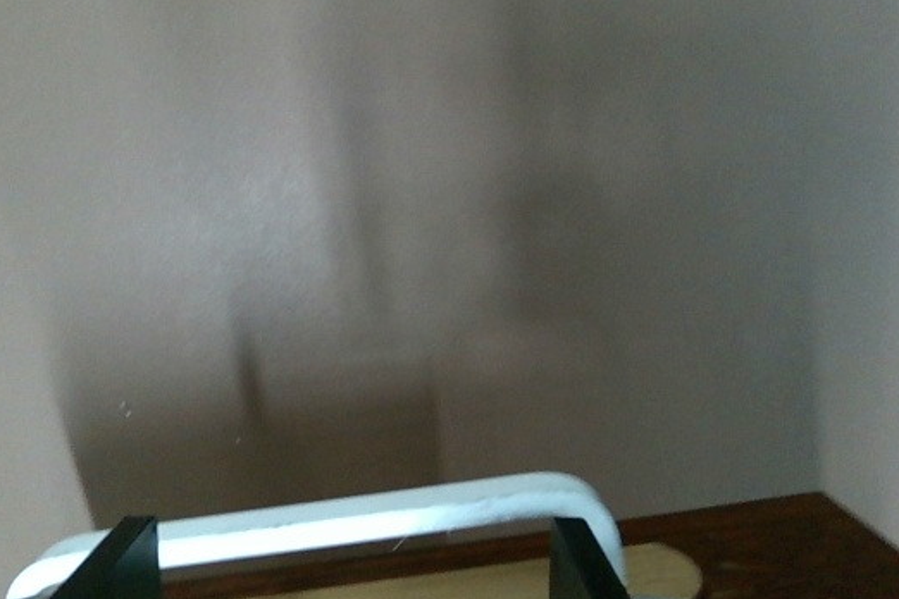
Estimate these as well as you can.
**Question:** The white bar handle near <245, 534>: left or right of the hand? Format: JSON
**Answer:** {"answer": "left"}

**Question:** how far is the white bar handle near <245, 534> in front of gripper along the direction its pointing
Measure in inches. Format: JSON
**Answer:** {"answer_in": 0.4}

